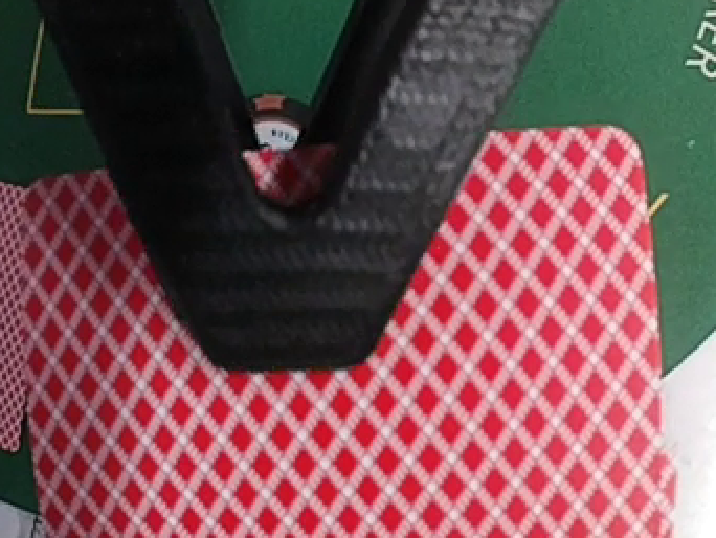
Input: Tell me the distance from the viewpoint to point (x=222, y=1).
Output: 20.3 centimetres
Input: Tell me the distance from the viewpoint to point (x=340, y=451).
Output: 6.2 centimetres
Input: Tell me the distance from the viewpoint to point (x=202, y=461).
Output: 6.3 centimetres
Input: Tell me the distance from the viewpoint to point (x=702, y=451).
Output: 18.8 centimetres
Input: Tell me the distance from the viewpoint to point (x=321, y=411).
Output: 6.2 centimetres
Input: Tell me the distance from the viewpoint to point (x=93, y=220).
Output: 6.2 centimetres
